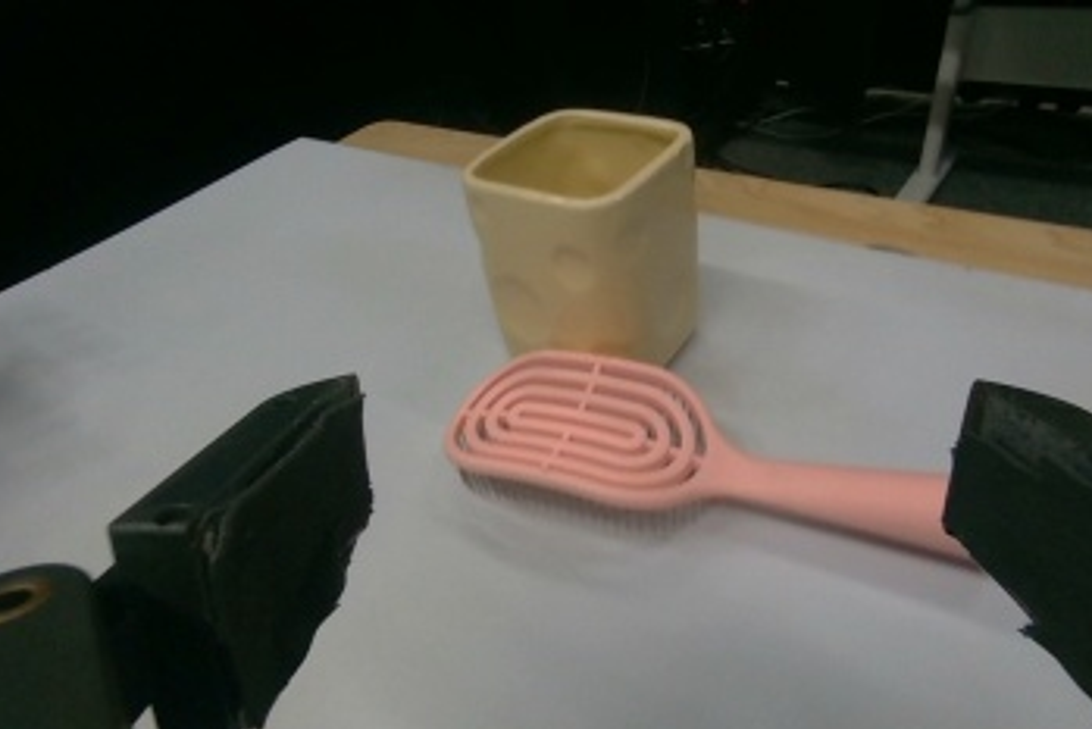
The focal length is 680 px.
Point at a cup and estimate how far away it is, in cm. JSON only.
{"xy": [624, 251], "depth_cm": 27.3}
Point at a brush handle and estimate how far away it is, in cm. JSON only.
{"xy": [880, 505], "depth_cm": 23.9}
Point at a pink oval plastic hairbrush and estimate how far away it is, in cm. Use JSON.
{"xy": [586, 427], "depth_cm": 28.0}
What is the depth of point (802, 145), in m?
1.884
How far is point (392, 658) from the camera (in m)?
0.249
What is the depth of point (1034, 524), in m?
0.076
